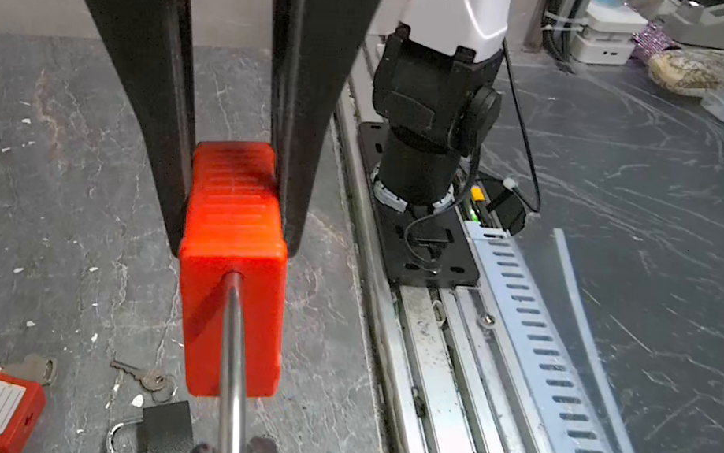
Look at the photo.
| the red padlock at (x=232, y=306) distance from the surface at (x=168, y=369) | 27.3 centimeters |
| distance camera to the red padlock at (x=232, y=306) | 9.6 centimeters |
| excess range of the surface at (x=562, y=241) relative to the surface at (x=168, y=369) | 16.9 centimeters |
